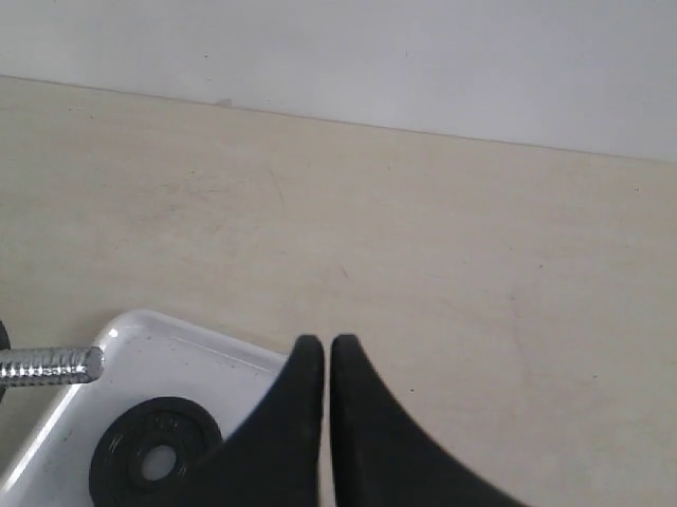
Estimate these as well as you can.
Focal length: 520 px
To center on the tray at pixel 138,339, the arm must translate left.
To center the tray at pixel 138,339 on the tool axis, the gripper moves 16cm to the left and 17cm down.
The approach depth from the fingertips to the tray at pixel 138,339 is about 28cm.
